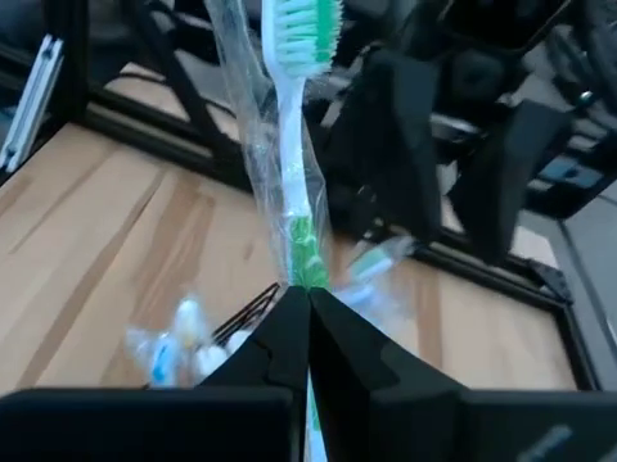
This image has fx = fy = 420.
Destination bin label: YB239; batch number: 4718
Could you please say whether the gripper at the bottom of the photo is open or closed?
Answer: The gripper is closed on an item.
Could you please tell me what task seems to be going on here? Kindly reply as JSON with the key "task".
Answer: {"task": "handling a wrapped toothbrush with a robot gripper"}
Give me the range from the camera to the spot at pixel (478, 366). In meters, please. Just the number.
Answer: 0.52
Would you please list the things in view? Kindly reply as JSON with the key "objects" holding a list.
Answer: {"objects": ["green and white toothbrush in clear plastic", "black gripper fingers", "small plastic-wrapped items", "dark wire object", "wooden surface", "black robotic equipment", "black metal frame"]}
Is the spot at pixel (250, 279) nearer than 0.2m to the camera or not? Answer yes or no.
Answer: no
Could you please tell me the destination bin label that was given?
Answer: The destination bin label is YB239.
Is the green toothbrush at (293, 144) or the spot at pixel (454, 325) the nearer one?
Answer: green toothbrush at (293, 144)
